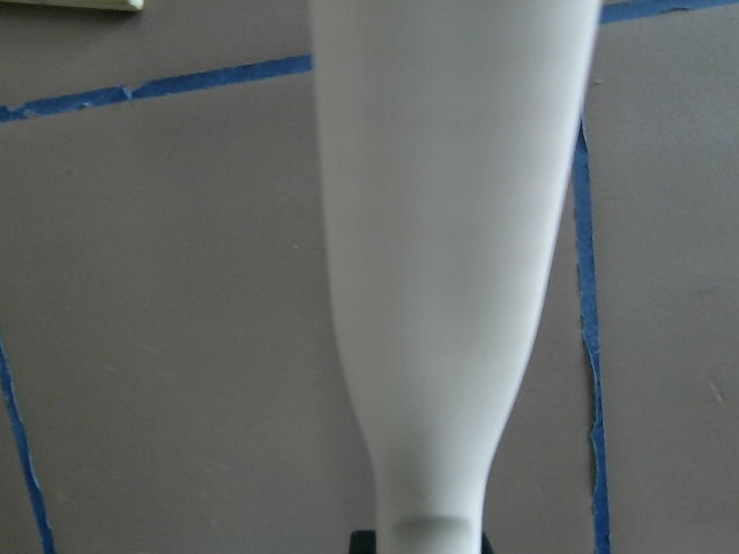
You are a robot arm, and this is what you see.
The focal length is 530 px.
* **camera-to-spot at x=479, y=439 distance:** 15.8 cm
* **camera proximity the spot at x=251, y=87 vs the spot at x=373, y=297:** the spot at x=373, y=297
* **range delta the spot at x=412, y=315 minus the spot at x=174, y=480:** -20.4 cm
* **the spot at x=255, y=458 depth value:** 37.0 cm
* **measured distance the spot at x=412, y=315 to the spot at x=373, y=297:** 1.5 cm
